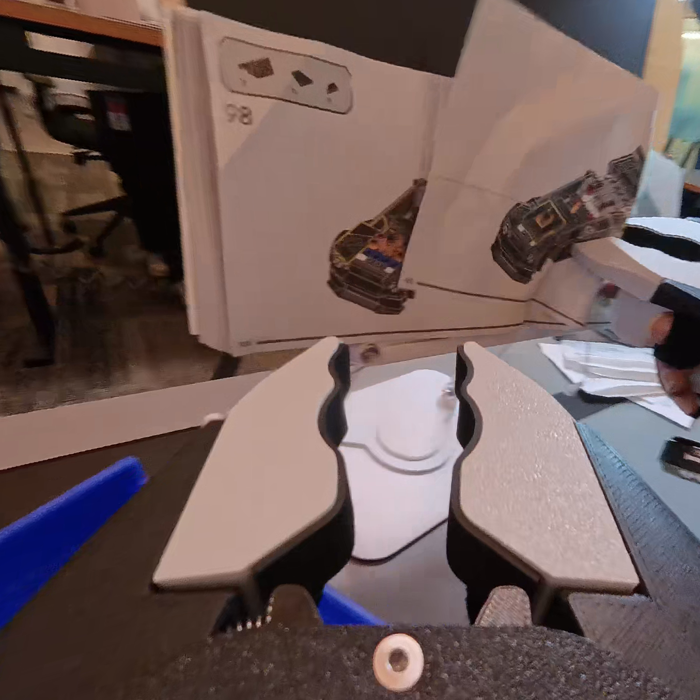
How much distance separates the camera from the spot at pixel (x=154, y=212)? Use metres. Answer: 2.006 metres
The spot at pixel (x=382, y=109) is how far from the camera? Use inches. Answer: 7.3 inches
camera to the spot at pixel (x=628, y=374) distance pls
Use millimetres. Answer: 489 millimetres
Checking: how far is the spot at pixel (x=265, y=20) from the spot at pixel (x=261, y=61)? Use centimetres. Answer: 2.6 centimetres
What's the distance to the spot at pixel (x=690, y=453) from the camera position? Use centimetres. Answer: 37.5 centimetres
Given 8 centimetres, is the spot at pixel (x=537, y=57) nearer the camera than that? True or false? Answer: false
